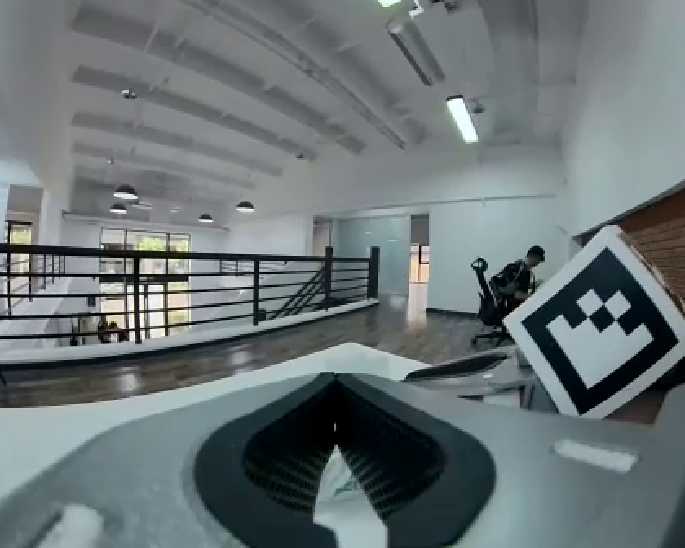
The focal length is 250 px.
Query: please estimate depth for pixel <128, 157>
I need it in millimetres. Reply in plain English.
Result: From the lens, pixel <128, 157> is about 3950 mm away.
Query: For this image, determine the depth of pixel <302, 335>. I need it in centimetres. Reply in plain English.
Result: Relative to the camera, pixel <302, 335> sits at a depth of 304.7 cm.
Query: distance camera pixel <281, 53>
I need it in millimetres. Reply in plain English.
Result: The estimated depth of pixel <281, 53> from the camera is 2017 mm.
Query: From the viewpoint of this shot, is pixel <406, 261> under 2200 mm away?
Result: Nope
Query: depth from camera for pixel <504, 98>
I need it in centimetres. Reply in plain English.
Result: Pixel <504, 98> has a depth from the camera of 256.2 cm.
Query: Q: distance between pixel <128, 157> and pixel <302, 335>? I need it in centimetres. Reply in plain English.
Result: The estimated distance from pixel <302, 335> to pixel <128, 157> is 543.3 cm.
